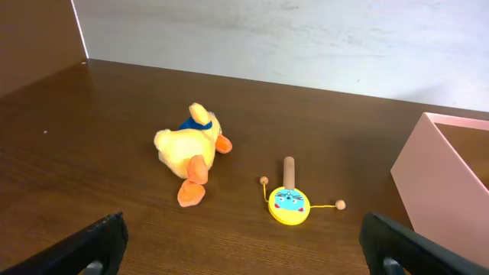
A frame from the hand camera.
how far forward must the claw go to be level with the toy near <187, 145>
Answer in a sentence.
To be level with the toy near <187, 145>, the gripper must still advance 7.8 in.
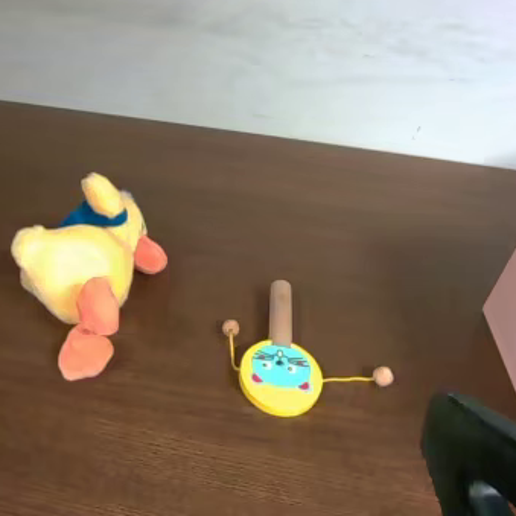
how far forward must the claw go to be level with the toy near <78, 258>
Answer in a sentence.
To be level with the toy near <78, 258>, the gripper must still advance 7.8 in.
